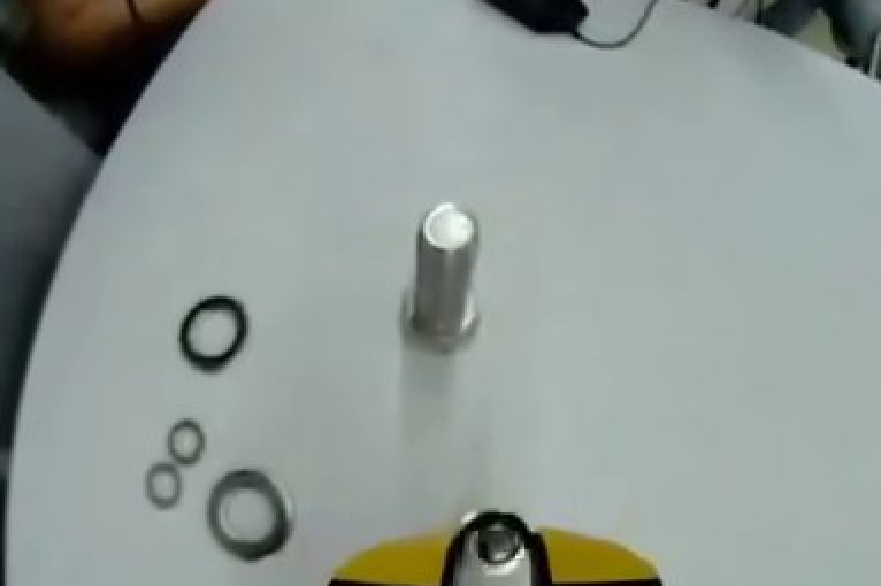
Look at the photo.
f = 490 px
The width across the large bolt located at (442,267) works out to 2 cm.
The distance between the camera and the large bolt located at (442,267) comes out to 15 cm.
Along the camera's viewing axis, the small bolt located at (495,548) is 12 cm out.
